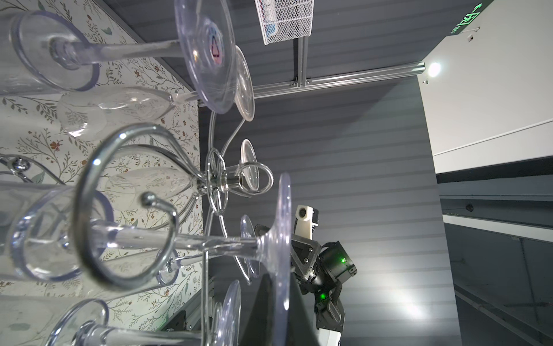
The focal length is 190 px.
<question>Tell me the distance from the viewpoint to the spot at (308, 66). I need it in millimetres. Roughly is fine.</question>
<answer>747 millimetres.</answer>
<question>Nearer to camera: the spot at (465, 158), or the spot at (358, 115)?</question>
<answer>The spot at (358, 115).</answer>
<question>What is the distance between the camera and the spot at (424, 240)? I need it in millimetres. Roughly is fine.</question>
<answer>737 millimetres.</answer>
<question>For this image, determine the depth of the spot at (128, 75). I need it in millimetres. Roughly is fine.</question>
<answer>477 millimetres.</answer>
<question>720 millimetres — is the spot at (501, 116) closer than that to the camera?</question>
<answer>Nope.</answer>
